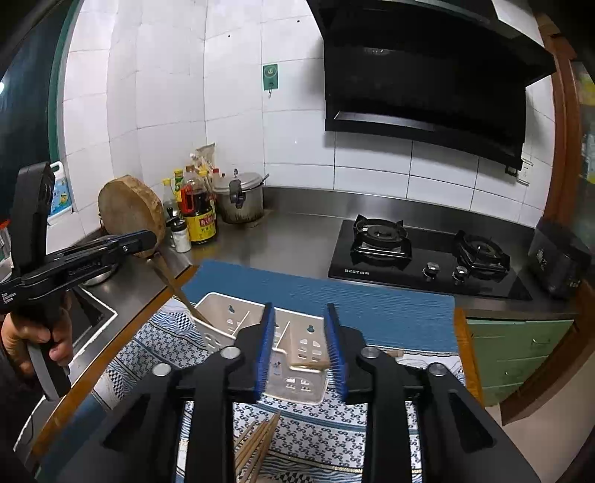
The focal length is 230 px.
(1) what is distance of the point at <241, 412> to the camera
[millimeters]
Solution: About 287 mm.
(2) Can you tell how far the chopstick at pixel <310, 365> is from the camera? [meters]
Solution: The depth is 0.257 m.
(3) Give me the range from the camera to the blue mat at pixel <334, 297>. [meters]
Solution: Around 0.504 m.
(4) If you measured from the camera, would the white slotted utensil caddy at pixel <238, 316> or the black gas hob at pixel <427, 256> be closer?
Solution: The white slotted utensil caddy sits closer.
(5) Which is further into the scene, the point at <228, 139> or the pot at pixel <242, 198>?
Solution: It's the point at <228, 139>.
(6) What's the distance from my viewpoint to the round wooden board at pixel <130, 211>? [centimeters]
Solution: Its depth is about 62.3 cm.
